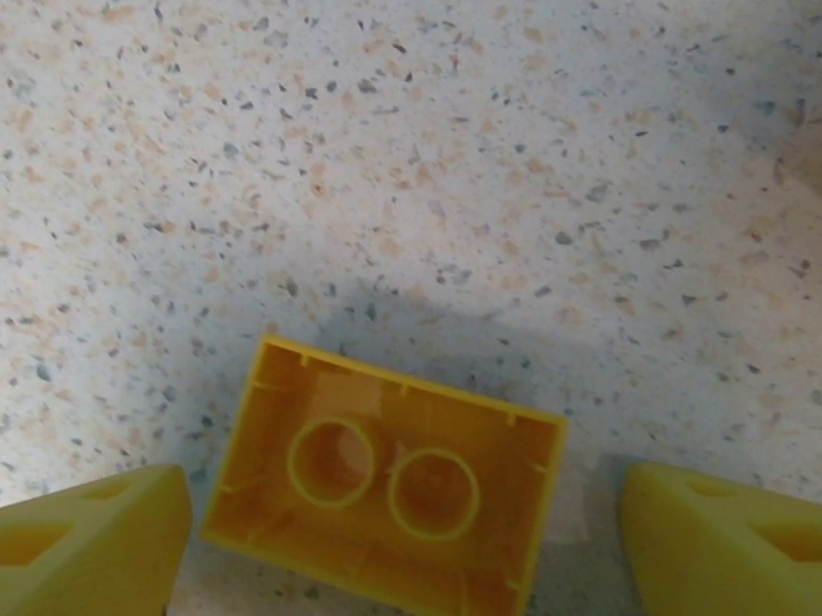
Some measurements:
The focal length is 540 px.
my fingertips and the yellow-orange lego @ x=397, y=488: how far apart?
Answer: 0.015 m.
